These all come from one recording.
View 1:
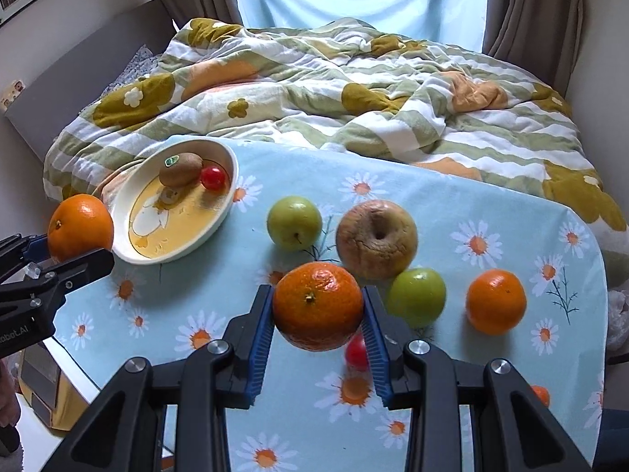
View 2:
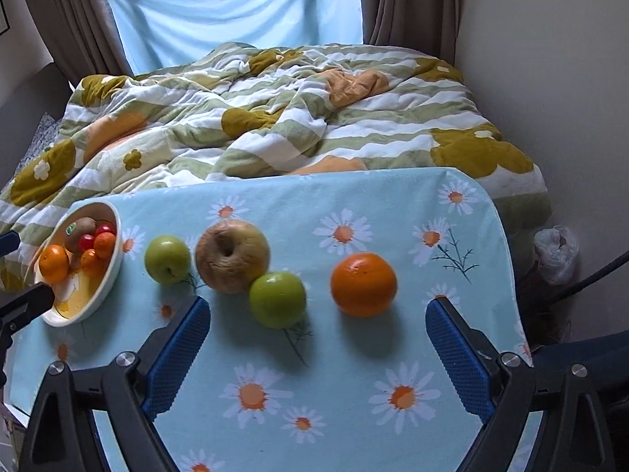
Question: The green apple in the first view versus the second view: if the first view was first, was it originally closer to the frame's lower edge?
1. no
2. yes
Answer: 1

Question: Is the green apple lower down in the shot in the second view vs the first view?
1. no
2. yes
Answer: 2

